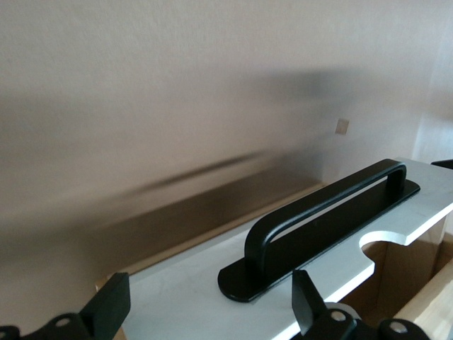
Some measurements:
The left/right displacement of the handle near (276, 222) relative to the tool tip is 1.7 inches to the right.
Judging by the wrist camera, the tool tip reaches alignment with the handle near (276, 222) by moving up.
Looking down the gripper's axis, the fingertips are behind the handle near (276, 222) by 0.9 inches.
